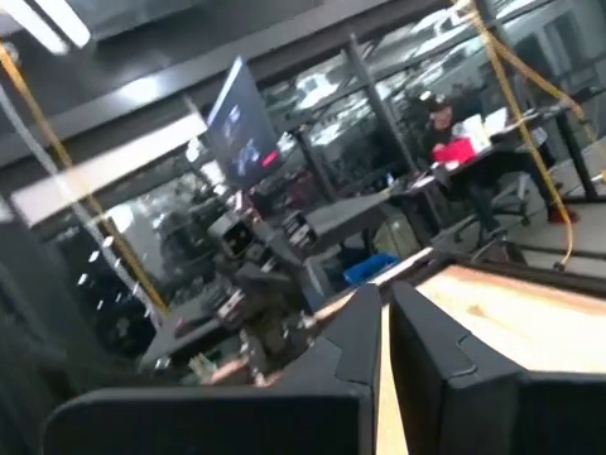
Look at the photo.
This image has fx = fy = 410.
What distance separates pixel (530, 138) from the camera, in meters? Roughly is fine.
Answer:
I'd say 2.57 m.
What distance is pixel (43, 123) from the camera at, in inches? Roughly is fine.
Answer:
Close to 137 in.
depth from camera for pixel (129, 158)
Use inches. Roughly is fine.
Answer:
143 in from the camera.
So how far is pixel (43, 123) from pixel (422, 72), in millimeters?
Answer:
That's roughly 3280 mm.
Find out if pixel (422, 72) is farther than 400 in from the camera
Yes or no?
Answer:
No
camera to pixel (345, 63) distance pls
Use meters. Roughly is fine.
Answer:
It's about 3.76 m away.
